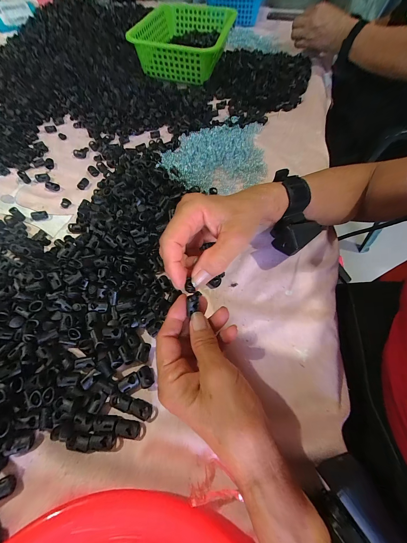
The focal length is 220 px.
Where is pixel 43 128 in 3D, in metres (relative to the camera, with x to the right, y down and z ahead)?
(-0.318, -0.286, 0.448)

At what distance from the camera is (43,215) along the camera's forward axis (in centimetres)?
33.6

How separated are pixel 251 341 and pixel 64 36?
0.749 m

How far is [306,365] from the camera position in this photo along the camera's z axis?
24.0 centimetres

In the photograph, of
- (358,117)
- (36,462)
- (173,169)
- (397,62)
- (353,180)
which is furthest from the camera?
(358,117)

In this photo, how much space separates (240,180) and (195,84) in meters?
0.359

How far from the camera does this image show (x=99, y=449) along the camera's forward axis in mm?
199

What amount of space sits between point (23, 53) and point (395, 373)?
925 mm

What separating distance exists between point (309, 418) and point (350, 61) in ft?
2.450

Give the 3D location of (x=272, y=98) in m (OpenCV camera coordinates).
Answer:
(0.153, -0.382, 0.496)

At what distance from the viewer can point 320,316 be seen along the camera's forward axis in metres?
0.264

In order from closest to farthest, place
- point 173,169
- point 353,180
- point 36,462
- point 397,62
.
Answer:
point 36,462 < point 353,180 < point 173,169 < point 397,62

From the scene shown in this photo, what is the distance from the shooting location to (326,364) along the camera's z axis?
24.1 cm

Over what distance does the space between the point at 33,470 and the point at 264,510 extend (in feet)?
0.626

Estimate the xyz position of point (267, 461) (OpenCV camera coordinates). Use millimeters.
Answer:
(42, 124, 147)

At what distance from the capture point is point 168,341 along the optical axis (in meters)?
0.198

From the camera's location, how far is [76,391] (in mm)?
220

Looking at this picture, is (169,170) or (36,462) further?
(169,170)

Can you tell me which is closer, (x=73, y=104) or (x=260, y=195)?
(x=260, y=195)

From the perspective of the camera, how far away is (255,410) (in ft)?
0.528

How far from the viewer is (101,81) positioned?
470mm

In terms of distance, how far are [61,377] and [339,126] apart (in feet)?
2.523

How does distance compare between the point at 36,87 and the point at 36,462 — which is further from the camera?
the point at 36,87
